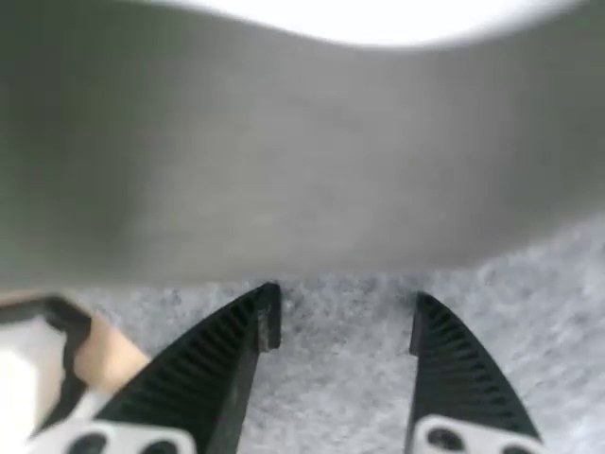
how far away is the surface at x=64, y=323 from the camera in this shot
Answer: roughly 12.3 cm
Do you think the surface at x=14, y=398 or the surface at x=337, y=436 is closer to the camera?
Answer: the surface at x=14, y=398
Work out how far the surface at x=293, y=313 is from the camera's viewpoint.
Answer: roughly 13.1 cm
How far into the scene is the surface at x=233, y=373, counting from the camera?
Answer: roughly 9.3 cm
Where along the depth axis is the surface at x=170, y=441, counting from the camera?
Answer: roughly 7.4 cm
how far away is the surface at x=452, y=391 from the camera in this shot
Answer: roughly 8.5 cm
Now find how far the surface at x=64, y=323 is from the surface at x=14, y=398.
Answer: roughly 2.2 cm
